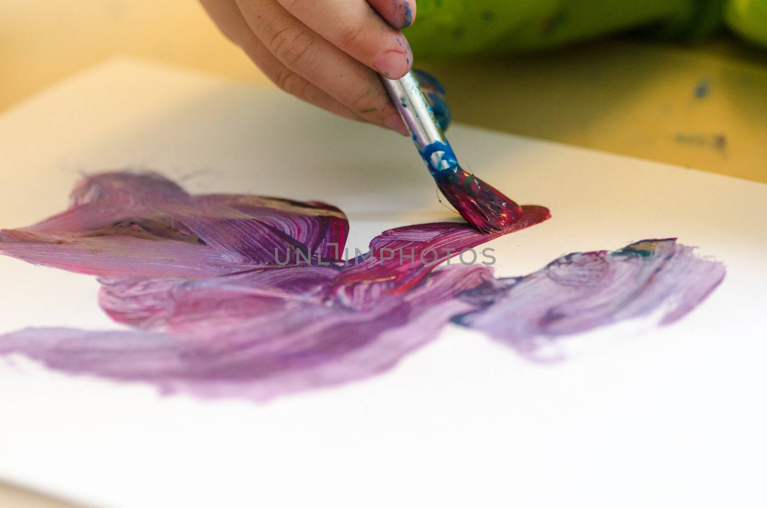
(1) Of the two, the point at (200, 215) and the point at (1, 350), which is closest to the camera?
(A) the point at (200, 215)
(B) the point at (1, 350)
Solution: B
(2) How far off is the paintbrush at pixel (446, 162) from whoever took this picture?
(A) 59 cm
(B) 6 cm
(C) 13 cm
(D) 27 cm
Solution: D
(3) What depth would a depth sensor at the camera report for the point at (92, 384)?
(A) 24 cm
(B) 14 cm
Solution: A
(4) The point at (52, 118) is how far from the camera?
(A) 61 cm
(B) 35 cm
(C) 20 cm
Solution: B
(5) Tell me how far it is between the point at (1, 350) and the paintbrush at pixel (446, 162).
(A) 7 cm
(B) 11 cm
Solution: B
